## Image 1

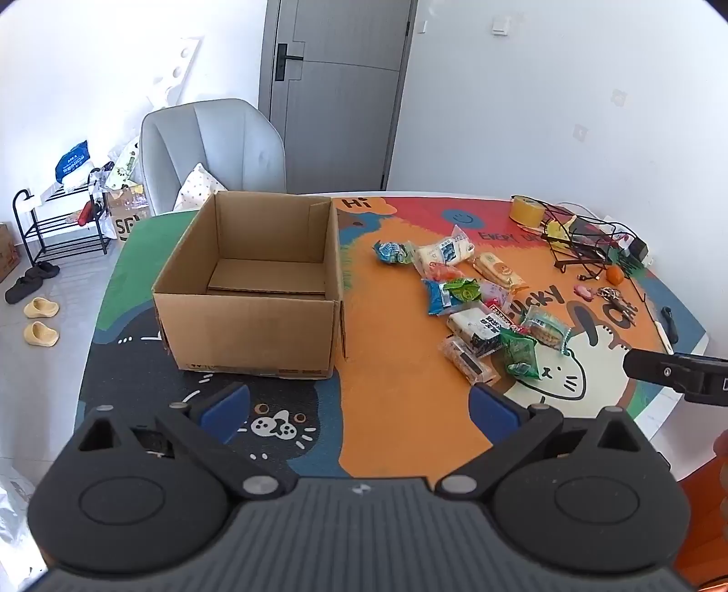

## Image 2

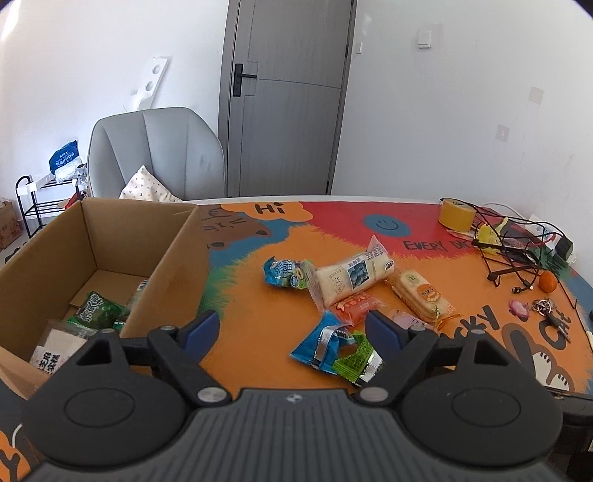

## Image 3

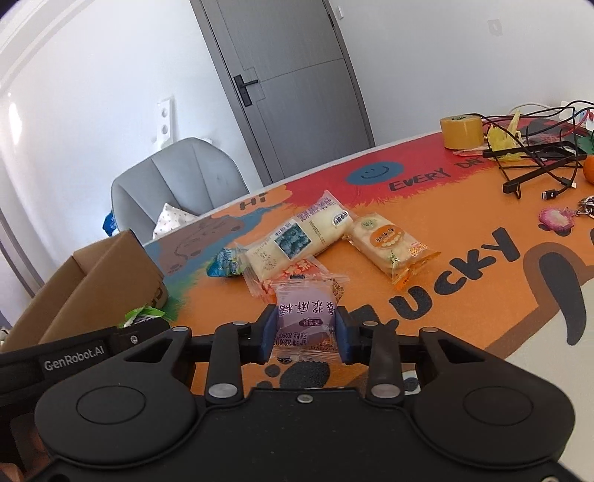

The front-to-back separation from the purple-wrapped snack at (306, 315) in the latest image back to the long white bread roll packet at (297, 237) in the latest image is 13.5 cm.
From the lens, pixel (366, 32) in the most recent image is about 116.7 cm away.
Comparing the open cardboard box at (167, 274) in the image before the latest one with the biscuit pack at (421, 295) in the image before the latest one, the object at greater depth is the biscuit pack.
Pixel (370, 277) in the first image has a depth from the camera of 44.8 cm.
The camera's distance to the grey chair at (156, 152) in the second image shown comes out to 77.6 cm.
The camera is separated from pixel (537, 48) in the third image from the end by 83.9 cm.
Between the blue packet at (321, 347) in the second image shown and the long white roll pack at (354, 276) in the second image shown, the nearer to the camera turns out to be the blue packet.
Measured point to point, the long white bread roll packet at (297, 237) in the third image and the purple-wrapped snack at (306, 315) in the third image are 14.1 cm apart.
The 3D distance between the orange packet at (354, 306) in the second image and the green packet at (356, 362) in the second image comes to 6.7 cm.
